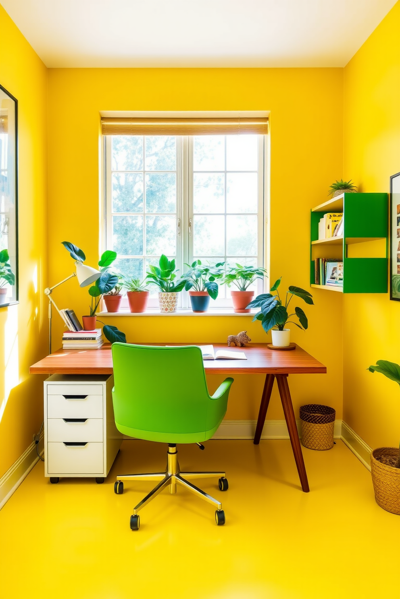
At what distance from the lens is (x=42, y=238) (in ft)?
9.40

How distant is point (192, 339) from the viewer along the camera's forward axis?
9.89 ft

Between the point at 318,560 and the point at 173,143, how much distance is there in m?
2.79

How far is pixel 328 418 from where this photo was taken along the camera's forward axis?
112 inches

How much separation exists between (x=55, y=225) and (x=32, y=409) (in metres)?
1.30

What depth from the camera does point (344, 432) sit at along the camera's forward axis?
9.86 ft

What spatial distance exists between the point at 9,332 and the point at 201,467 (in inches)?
56.2

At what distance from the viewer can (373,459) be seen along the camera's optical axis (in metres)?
2.16

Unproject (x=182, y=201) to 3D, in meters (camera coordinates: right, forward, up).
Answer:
(-0.13, 3.13, 0.75)

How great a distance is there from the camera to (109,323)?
300 cm

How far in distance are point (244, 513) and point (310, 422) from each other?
3.12ft

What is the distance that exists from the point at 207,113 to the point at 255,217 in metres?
0.84

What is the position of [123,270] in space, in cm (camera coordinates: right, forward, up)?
(-59, 314, 22)

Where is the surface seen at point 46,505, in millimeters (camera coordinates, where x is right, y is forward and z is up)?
(-821, 2186, -1104)

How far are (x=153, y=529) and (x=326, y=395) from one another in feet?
5.44

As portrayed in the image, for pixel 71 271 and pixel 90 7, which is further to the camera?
pixel 71 271

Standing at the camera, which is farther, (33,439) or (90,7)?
(33,439)

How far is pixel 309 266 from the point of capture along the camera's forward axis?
118 inches

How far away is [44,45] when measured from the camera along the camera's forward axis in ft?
8.68

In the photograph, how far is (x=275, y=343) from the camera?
276 centimetres
